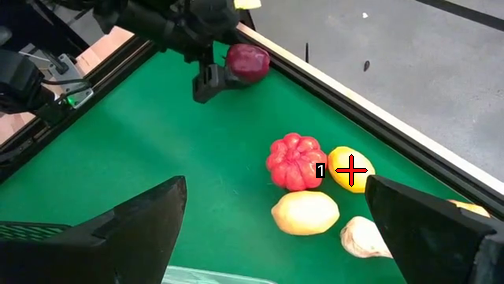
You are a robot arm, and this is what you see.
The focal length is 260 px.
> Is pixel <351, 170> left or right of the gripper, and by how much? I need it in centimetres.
10.9 centimeters to the right to line up with pixel <351, 170>.
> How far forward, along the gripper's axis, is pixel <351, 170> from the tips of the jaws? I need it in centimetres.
Something like 19.3 centimeters.
